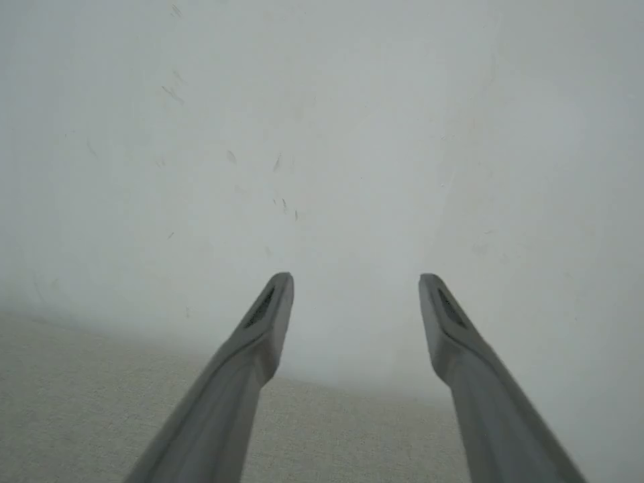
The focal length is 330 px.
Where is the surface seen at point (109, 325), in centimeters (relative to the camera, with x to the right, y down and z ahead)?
(-35.4, 14.0, 58.5)

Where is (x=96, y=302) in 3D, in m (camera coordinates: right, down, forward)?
(-0.367, 0.101, 0.574)

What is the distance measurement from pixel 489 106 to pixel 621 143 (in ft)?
0.561

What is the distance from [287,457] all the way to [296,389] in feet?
0.332

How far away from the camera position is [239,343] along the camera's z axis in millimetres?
85

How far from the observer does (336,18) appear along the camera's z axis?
38.1 cm

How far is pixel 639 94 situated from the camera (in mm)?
341

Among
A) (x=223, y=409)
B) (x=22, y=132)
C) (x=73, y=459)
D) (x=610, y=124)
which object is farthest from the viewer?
(x=22, y=132)

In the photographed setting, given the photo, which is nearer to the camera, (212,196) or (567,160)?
(567,160)

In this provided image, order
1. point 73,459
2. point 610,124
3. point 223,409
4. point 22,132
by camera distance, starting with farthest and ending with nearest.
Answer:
point 22,132 > point 610,124 > point 73,459 > point 223,409

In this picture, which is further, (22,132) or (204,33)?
(22,132)

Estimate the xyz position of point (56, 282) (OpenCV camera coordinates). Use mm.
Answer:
(-432, 66, 573)

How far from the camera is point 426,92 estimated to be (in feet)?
1.269

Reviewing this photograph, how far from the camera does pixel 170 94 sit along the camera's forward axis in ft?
1.449

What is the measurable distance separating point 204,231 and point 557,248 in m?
0.495

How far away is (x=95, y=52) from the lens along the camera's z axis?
441 millimetres

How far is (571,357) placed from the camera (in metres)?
0.467

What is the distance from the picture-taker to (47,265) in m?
0.564

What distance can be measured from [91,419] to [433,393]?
456 mm

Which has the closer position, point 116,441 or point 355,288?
point 116,441

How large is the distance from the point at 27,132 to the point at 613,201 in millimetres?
803

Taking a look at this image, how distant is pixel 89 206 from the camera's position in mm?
515

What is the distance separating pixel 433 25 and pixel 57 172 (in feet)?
1.790
